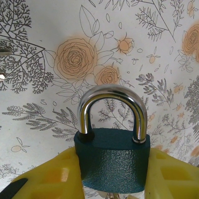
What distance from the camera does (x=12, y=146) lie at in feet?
0.525

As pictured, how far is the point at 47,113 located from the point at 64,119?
20 mm

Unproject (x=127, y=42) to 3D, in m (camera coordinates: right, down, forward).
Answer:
(0.030, -0.060, 0.167)

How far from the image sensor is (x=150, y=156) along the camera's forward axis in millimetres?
81

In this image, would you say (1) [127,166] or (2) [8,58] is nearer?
(1) [127,166]

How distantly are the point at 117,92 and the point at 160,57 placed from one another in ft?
0.518

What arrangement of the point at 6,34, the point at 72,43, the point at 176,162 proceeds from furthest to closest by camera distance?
the point at 72,43 → the point at 6,34 → the point at 176,162

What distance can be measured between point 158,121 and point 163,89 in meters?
0.063

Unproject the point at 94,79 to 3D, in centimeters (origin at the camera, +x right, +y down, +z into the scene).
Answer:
(-0.5, -2.0, 16.9)

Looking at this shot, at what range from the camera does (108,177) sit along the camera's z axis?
3.24 inches

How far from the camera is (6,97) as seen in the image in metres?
0.137

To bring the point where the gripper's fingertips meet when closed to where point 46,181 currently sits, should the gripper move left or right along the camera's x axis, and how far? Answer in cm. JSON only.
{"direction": "left", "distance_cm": 3.0}

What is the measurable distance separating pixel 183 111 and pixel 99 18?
24.5 cm

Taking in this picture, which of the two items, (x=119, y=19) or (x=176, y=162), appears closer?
(x=176, y=162)

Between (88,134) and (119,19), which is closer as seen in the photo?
(88,134)

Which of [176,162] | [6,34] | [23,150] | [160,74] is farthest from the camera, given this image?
[160,74]

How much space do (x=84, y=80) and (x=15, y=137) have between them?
0.278ft

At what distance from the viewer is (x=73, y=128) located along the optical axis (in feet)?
0.611

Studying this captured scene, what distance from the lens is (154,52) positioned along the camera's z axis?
192mm

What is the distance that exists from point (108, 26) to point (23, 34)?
7.3 centimetres

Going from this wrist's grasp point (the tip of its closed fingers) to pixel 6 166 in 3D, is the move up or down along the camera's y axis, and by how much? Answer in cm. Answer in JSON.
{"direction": "down", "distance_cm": 3.3}

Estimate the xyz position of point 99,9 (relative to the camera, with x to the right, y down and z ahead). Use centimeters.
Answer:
(0.0, -7.7, 13.9)

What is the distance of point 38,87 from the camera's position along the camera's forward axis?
0.145 meters

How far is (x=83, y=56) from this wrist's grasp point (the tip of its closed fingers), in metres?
0.098

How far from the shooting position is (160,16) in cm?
17.2

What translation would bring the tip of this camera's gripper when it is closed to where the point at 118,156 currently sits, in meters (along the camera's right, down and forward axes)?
(0.000, -0.007, -0.016)

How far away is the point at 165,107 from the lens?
0.261m
